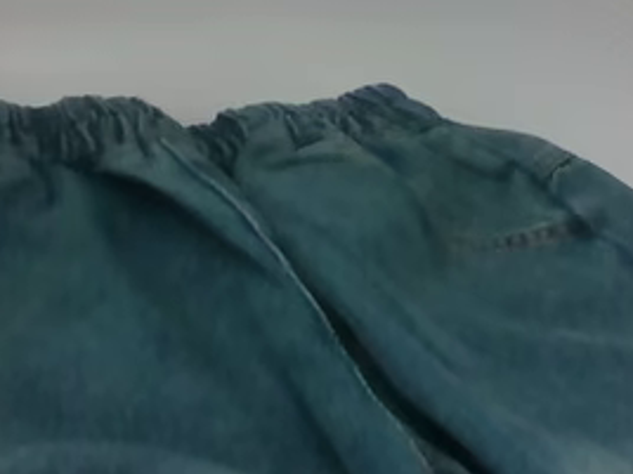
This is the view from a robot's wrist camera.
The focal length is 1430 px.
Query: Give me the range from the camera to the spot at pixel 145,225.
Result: 53.1 centimetres, roughly.
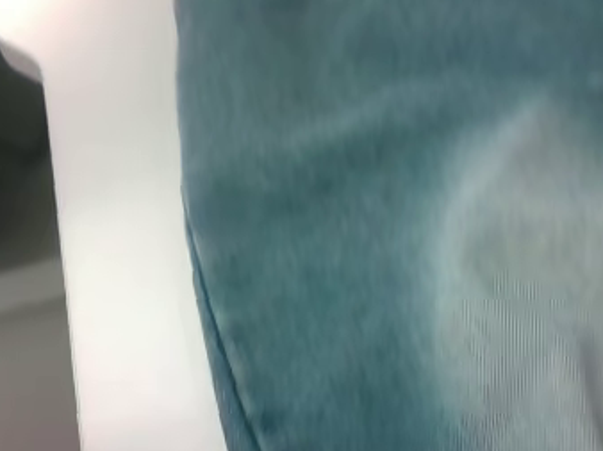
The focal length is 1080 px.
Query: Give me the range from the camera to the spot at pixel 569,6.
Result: 41.8 centimetres, roughly.
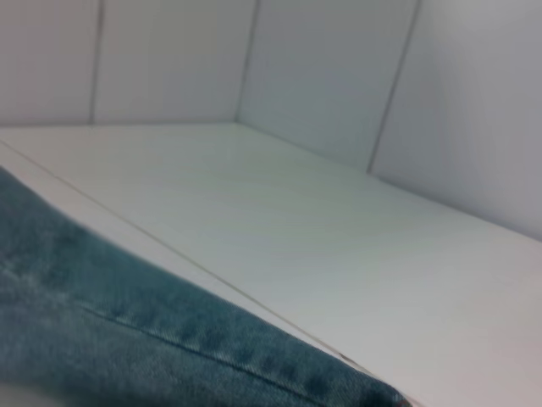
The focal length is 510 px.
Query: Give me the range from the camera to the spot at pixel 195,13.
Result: 102.8 centimetres, roughly.
